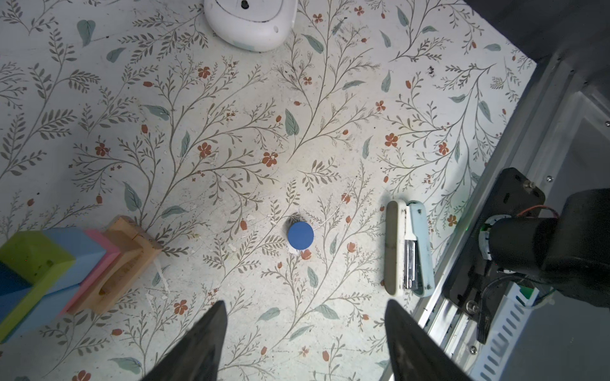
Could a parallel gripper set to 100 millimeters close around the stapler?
Yes

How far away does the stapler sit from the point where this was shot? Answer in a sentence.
The z-distance from the camera to the stapler is 245 millimeters.

